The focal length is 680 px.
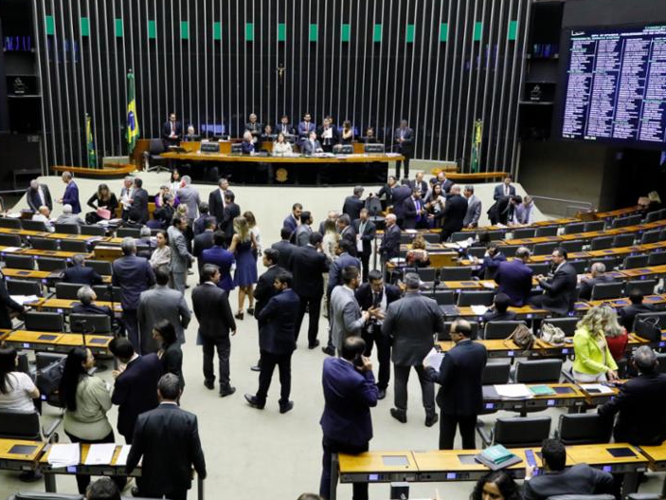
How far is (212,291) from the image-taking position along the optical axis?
651cm

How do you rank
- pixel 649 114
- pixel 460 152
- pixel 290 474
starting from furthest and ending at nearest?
pixel 460 152
pixel 649 114
pixel 290 474

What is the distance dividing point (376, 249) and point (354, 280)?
514cm

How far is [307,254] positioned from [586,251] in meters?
5.93

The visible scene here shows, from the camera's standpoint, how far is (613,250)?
37.2 ft

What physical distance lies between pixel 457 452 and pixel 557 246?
22.7 feet

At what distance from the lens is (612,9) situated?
1448 centimetres

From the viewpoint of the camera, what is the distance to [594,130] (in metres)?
15.0

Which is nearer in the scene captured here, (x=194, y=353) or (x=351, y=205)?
(x=194, y=353)

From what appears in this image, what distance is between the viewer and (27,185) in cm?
1778

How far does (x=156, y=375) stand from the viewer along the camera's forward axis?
493cm

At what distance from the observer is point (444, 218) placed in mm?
11901

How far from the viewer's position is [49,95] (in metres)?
17.3

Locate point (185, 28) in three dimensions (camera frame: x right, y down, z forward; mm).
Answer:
(-4269, -6376, 19324)

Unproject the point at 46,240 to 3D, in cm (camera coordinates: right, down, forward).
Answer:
(-438, -14, 1011)

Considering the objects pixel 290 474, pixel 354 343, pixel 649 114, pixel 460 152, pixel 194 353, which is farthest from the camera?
pixel 460 152

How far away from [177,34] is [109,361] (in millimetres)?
14043

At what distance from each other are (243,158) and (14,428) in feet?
37.3

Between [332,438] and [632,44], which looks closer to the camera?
[332,438]

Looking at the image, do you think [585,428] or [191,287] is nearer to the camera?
[585,428]

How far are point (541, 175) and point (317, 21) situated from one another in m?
7.75

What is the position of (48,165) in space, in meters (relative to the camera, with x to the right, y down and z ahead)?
(-7.64, -2.27, 17.75)

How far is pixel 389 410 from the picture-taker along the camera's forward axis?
22.8 ft
